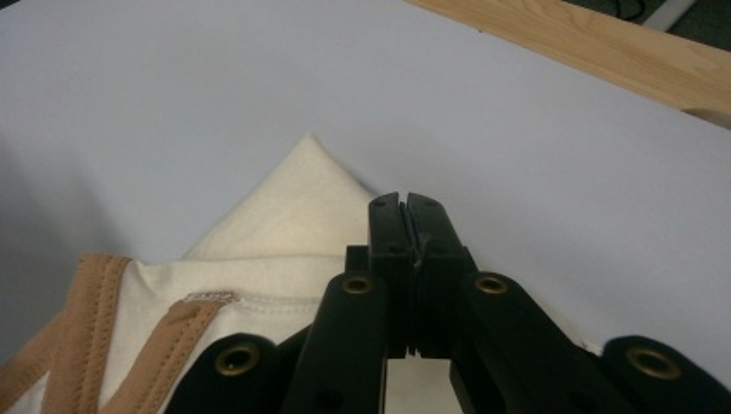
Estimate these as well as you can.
Is the point at (216,188) or is the point at (116,306) the farther one from the camera?
[1] the point at (116,306)
[2] the point at (216,188)
-> [2] the point at (216,188)
For this image, determine the depth of the point at (704,157).
[1] 143 centimetres
[2] 37 centimetres
[3] 73 centimetres
[4] 19 centimetres
-> [4] 19 centimetres
At what distance from the camera does the point at (681,33) appear?
[1] 69 centimetres
[2] 40 centimetres
[3] 24 centimetres
[4] 118 centimetres
-> [4] 118 centimetres
Measure the point at (116,306) to the point at (704,157), straight line.
[1] 30 centimetres
[2] 15 centimetres
-> [1] 30 centimetres
Farther one, the point at (533,378) or the point at (499,249)?
[1] the point at (533,378)
[2] the point at (499,249)
-> [2] the point at (499,249)
In this picture, how far from the camera is the point at (211,226)?
[1] 20 centimetres
[2] 12 centimetres
[3] 4 centimetres
[4] 7 centimetres
-> [1] 20 centimetres
I'd like to know the distance between the point at (533,378) and the point at (216,188).
[1] 78 centimetres
[2] 39 centimetres
[3] 20 centimetres
-> [3] 20 centimetres
